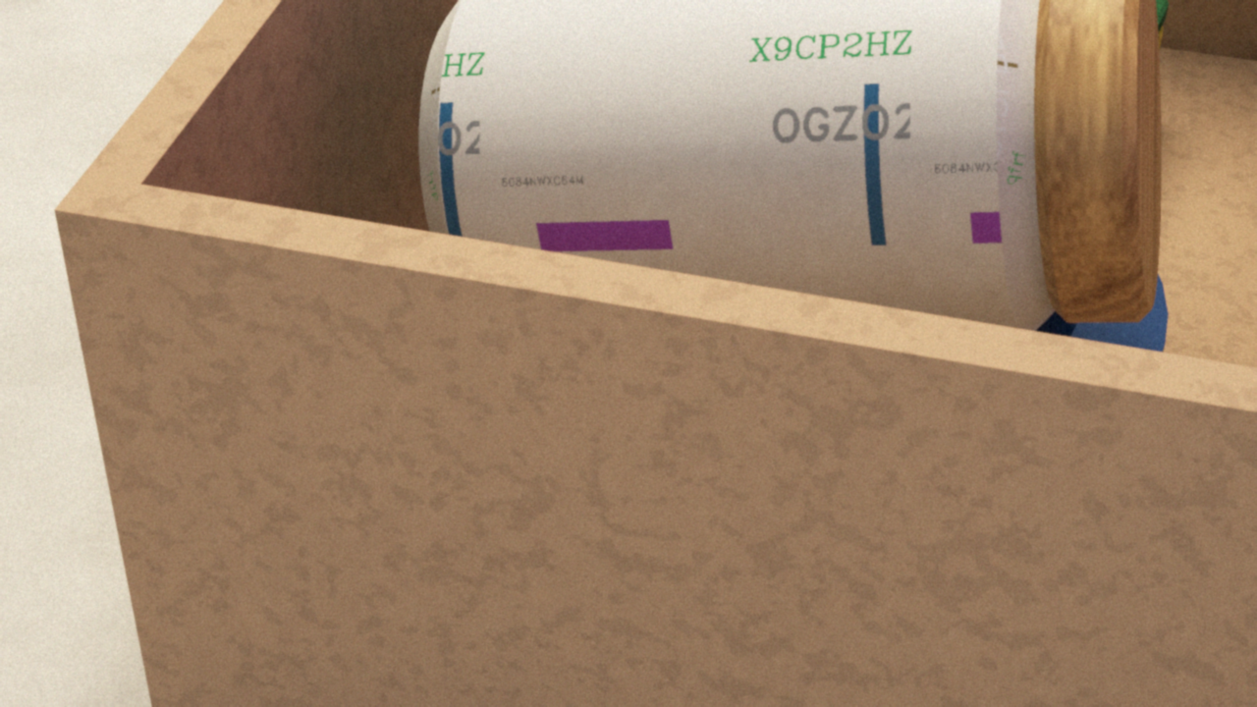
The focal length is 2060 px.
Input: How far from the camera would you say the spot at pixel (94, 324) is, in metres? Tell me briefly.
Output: I'd estimate 0.298 m.
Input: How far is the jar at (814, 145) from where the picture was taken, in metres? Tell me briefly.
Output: Depth: 0.316 m.
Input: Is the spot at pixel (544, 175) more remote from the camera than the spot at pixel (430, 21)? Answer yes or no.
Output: No
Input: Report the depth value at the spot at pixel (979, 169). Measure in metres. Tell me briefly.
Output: 0.309 m or so.
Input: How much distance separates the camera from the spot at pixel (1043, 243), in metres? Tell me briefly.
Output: I'd say 0.316 m.
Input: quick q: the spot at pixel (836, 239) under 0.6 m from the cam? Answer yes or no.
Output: Yes
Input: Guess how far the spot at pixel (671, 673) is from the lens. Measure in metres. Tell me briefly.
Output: About 0.314 m.
